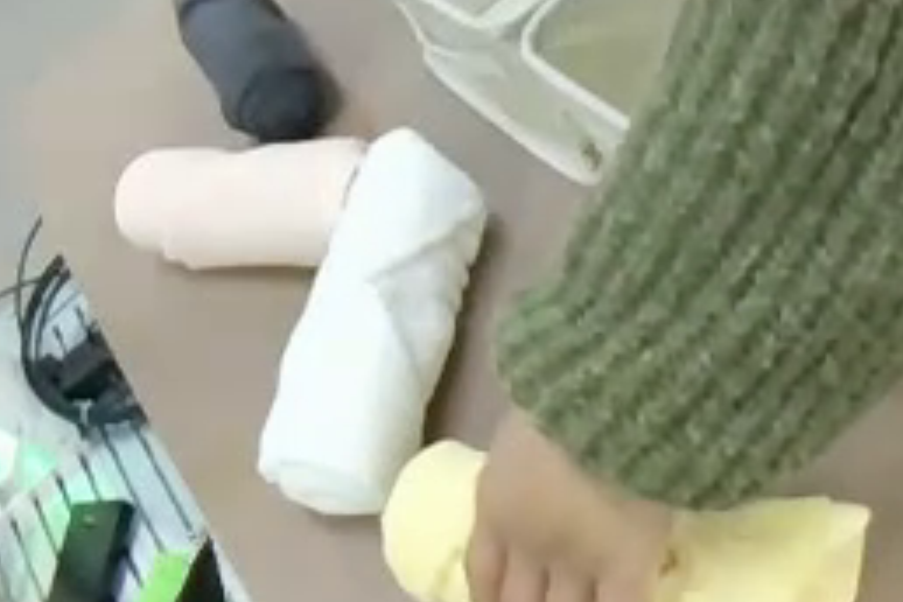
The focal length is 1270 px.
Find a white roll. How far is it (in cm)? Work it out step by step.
Position in the image: (372, 341)
Edges: (320, 508), (428, 145)
Span in pixels = √((428 - 320)² + (508 - 145)²) = 379 px
Real span ≈ 22.0 cm
Depth = focal length × real span / span in pixels = 1270 × 22.0 / 379 = 73.7 cm
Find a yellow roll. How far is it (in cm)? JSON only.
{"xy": [761, 575], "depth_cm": 49.9}
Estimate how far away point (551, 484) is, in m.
0.477
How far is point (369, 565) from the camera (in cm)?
68.2
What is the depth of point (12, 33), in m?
3.280
